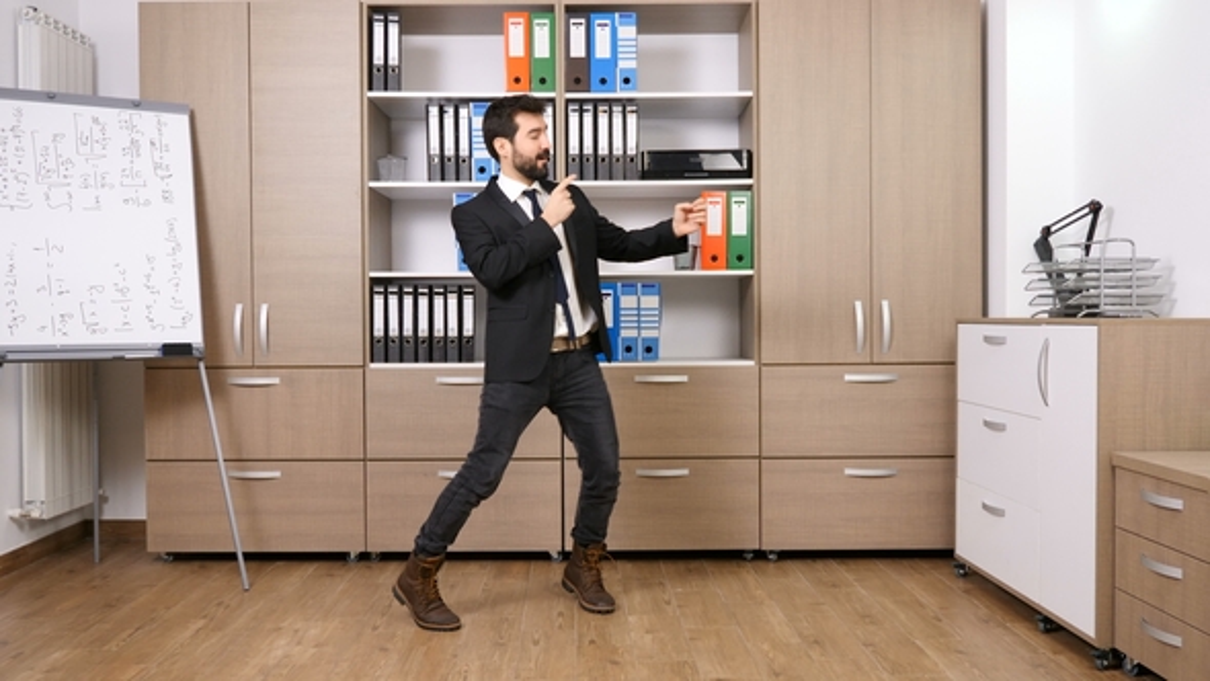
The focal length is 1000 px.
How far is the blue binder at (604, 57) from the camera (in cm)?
366.0
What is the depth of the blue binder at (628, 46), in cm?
367.2
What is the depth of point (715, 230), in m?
3.670
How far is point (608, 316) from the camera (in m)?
3.707
